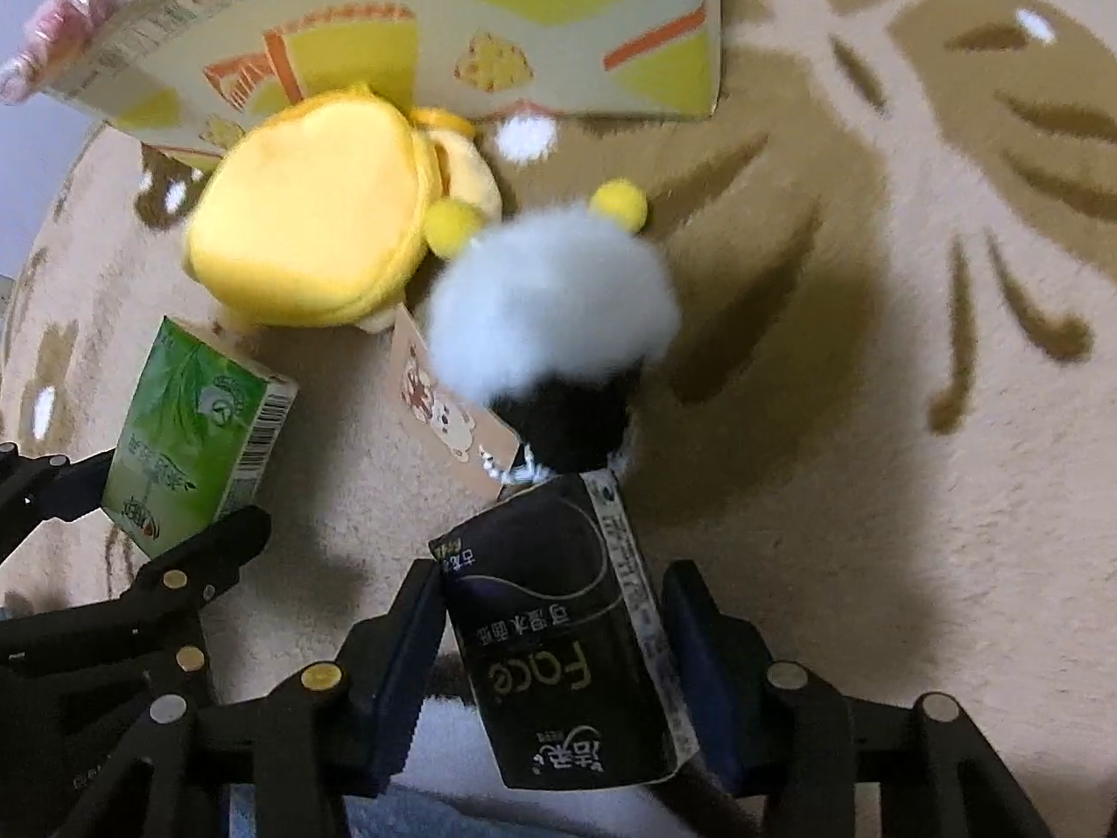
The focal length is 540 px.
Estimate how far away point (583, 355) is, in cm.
10.8
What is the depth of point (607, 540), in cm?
10.0
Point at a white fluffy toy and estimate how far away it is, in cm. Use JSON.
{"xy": [557, 310], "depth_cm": 10.8}
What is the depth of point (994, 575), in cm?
10.7
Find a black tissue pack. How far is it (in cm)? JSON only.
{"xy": [565, 643], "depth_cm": 9.8}
